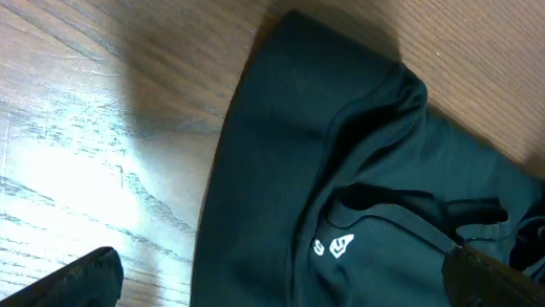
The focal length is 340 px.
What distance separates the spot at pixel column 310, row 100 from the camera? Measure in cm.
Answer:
~20 cm.
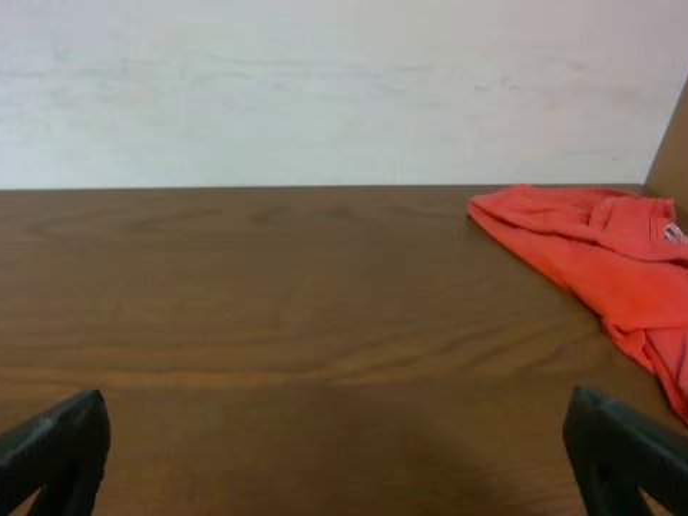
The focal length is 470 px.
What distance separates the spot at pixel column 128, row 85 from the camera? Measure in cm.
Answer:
~51 cm.
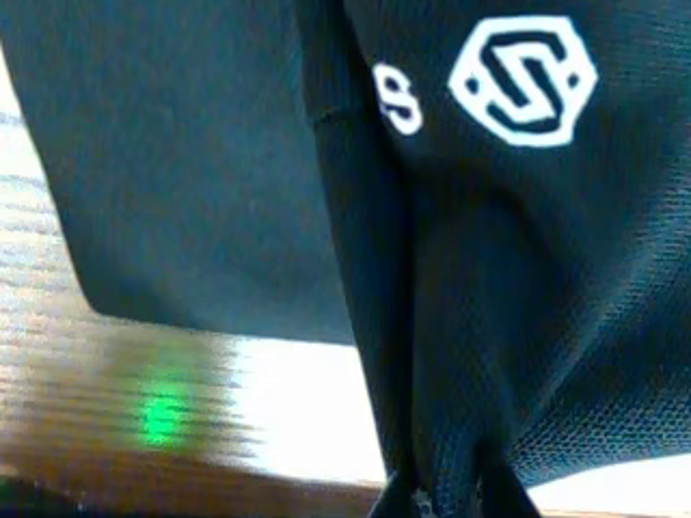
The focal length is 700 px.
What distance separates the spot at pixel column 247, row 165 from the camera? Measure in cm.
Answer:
~16 cm.
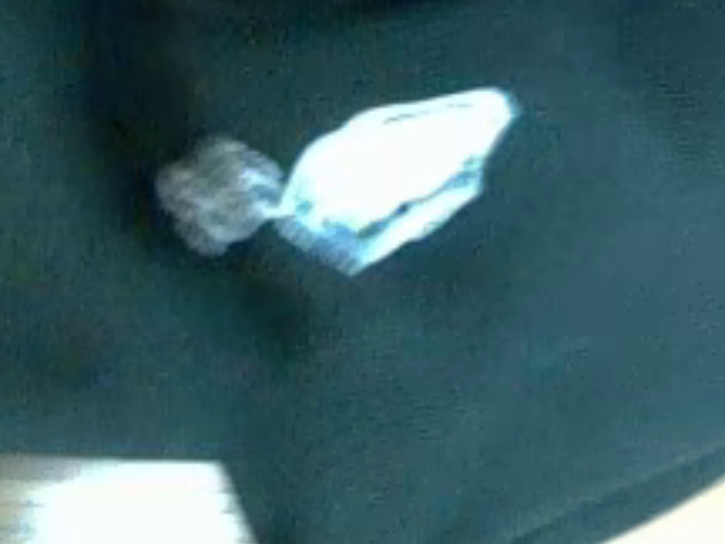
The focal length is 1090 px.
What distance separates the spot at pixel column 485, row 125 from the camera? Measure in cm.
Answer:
~15 cm.
